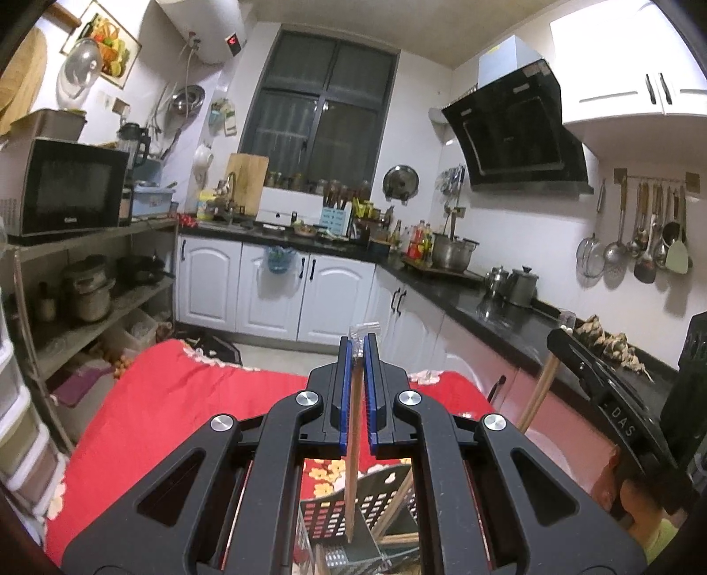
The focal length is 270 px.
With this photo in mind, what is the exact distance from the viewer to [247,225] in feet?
5.91

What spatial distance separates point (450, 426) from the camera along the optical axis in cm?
6.3

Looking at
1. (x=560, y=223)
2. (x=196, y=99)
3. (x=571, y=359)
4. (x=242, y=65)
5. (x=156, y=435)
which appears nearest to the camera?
(x=571, y=359)

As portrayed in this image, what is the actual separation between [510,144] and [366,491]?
1.46 meters

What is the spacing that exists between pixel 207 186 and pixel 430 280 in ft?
5.81

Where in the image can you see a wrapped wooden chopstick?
(351, 464)

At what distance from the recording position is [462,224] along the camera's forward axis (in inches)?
69.25

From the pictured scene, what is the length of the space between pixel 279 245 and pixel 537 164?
143.9 centimetres

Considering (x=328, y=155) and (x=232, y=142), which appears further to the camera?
(x=328, y=155)

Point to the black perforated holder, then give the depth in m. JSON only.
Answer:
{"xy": [379, 490], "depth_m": 0.207}

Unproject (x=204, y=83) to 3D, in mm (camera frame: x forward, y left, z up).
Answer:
(1346, 1063, 1415)

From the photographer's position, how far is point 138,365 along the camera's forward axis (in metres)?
0.40

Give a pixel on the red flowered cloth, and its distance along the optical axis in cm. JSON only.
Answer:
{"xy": [177, 398], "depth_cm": 38.2}

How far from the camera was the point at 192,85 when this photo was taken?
1259 mm

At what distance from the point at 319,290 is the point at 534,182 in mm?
1347

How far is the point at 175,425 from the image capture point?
32.0 cm

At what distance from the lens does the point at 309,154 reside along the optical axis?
206.0 centimetres

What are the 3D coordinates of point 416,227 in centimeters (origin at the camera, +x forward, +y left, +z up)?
(188.7, -44.8, 38.6)

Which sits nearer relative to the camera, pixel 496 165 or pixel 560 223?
pixel 560 223

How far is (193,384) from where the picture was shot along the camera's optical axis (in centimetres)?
43.4
